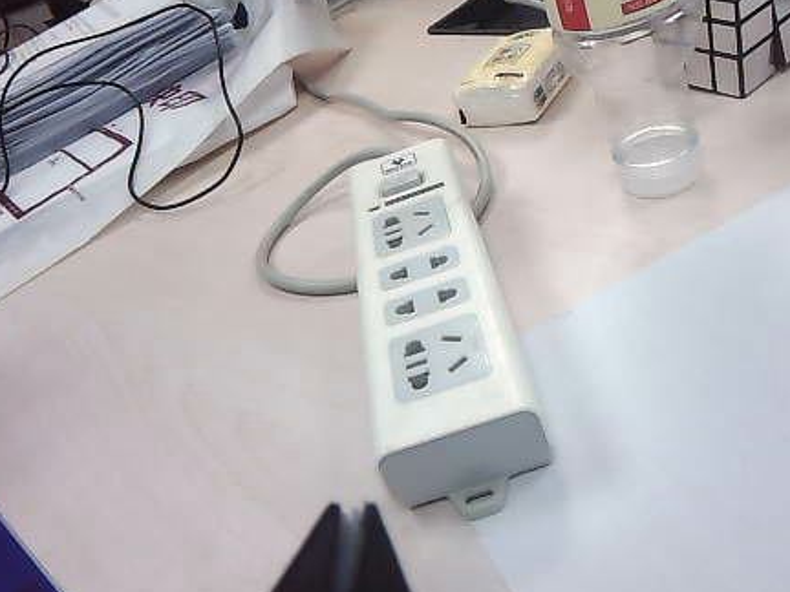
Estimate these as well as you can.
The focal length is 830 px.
How broad is the power strip in millimetres? Answer: 54 mm.
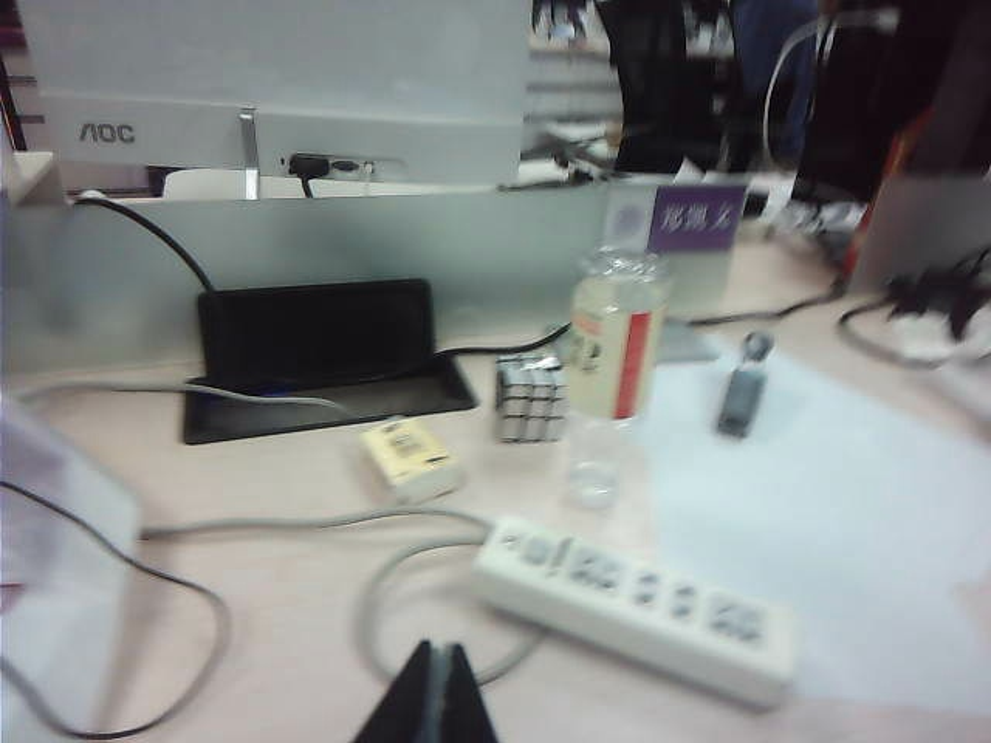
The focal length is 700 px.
How broad is the small yellowish box in millimetres? Answer: 57 mm.
